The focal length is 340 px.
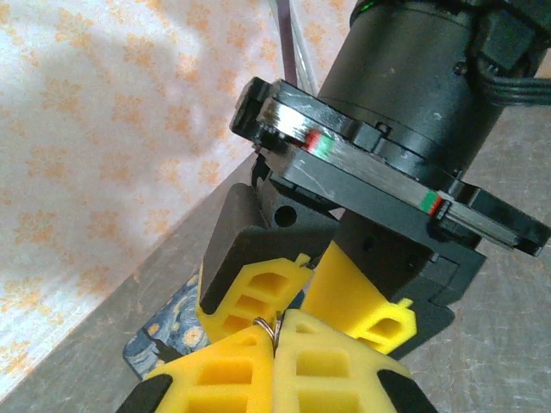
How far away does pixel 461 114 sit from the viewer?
9.2 centimetres

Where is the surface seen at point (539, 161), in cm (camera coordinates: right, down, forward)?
(36.2, -6.2, 45.2)

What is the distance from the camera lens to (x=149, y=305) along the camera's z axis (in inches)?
20.03

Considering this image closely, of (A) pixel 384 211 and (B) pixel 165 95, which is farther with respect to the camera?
(B) pixel 165 95

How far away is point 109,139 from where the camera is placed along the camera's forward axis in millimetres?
534

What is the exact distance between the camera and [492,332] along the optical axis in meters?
0.32

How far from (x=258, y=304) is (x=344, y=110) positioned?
6.5 cm

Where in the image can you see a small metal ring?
[265,325]

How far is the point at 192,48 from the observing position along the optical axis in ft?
2.02

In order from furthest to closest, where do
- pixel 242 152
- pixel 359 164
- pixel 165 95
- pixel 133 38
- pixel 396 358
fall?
pixel 242 152, pixel 165 95, pixel 133 38, pixel 396 358, pixel 359 164

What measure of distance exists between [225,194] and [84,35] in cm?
34.2

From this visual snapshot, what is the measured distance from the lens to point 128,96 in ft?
1.79

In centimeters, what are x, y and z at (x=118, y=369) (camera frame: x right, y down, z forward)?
(-20.0, 21.3, 43.9)

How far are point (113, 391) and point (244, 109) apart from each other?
1.472ft

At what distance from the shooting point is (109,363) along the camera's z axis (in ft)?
1.48

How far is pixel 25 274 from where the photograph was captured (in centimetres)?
47.6

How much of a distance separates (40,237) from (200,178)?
0.29 meters

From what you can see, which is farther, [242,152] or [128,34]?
[242,152]
